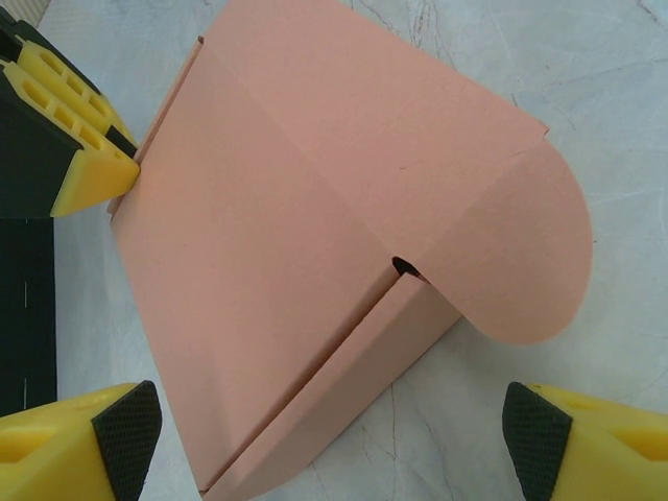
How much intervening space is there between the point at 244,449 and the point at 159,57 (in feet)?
0.911

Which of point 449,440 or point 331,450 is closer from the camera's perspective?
point 449,440

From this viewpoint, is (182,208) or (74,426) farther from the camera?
(182,208)

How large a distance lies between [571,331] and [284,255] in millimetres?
81

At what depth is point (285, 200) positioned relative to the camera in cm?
12.2

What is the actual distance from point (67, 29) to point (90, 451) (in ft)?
1.736

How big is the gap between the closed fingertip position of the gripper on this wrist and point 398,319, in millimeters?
25

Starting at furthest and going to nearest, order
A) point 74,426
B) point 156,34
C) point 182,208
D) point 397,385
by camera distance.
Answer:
point 156,34 → point 182,208 → point 397,385 → point 74,426

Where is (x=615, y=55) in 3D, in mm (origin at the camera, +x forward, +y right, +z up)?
(111, 79, 54)

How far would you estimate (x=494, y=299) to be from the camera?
0.084 m

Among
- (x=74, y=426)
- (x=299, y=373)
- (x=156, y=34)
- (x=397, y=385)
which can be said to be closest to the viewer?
(x=74, y=426)

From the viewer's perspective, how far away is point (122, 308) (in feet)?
0.884

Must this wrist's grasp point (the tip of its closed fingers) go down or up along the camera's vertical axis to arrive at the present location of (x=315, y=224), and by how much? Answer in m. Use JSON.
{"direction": "up", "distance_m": 0.043}

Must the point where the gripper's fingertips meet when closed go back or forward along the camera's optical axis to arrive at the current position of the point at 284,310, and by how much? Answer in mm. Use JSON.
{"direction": "forward", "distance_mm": 23}

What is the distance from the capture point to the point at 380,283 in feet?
0.318

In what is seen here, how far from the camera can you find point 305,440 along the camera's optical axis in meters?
0.122

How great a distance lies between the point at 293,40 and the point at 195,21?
17.2 centimetres

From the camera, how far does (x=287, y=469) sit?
13.4cm

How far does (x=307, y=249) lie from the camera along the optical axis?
0.113m

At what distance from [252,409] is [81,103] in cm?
15.6

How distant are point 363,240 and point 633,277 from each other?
68mm

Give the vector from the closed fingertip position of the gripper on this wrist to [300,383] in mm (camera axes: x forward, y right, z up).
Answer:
(16, -8, 0)

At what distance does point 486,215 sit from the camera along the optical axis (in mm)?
84

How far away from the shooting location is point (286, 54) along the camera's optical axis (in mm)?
134

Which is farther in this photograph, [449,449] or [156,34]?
[156,34]

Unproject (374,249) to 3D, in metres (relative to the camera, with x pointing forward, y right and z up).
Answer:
(0.099, 0.011, 0.000)

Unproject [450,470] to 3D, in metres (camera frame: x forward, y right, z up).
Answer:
(0.123, 0.037, -0.066)
